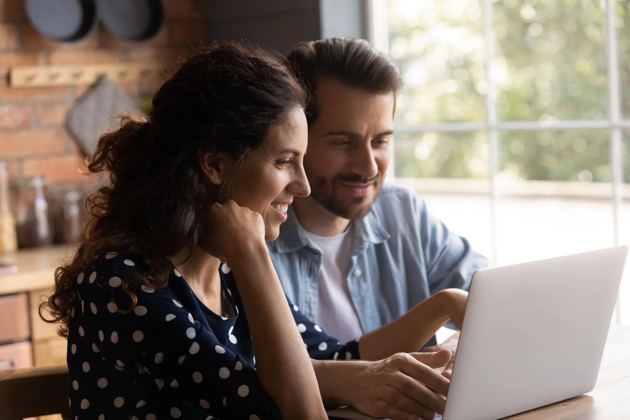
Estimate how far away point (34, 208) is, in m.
2.72
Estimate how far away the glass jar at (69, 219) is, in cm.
276.8
